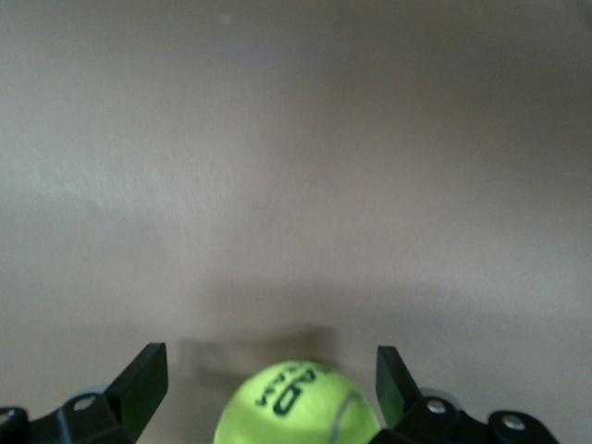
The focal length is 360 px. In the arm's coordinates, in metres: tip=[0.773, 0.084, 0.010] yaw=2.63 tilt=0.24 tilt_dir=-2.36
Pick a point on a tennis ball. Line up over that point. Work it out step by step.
Tennis ball: pixel (294, 402)
Spot straight below the gripper: (274, 353)
Error right in the picture ≈ 0.006 m
Error up in the picture ≈ -0.008 m
Picture right, in the arm's axes = (cos(yaw), sin(yaw)) = (cos(2.63), sin(2.63)) = (-0.872, 0.490)
Picture up, in the arm's axes = (-sin(yaw), cos(yaw)) = (-0.490, -0.872)
Move = error right × picture right + error up × picture up = 0.006 × (-0.872, 0.490) + (-0.008) × (-0.490, -0.872) = (-0.001, 0.010) m
Goal = tip + move = (0.773, 0.084) + (-0.001, 0.010) = (0.772, 0.094) m
Length of the move = √((-0.001)² + 0.010²) = 0.010 m
Lined up before the move (within 0.02 m)? 0.010 < 0.02, so yes
